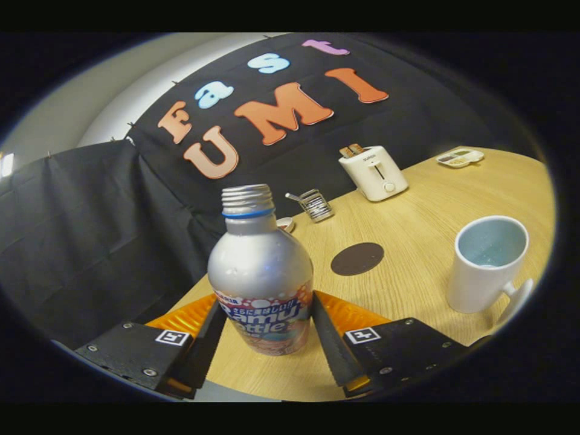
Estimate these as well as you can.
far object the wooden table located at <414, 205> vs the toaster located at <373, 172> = The toaster.
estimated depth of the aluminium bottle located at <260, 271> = 10 centimeters.
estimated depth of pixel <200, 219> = 132 centimeters.
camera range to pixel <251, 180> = 107 centimeters.
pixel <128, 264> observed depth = 80 centimeters.
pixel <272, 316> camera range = 10 centimeters.
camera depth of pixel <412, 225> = 35 centimeters.
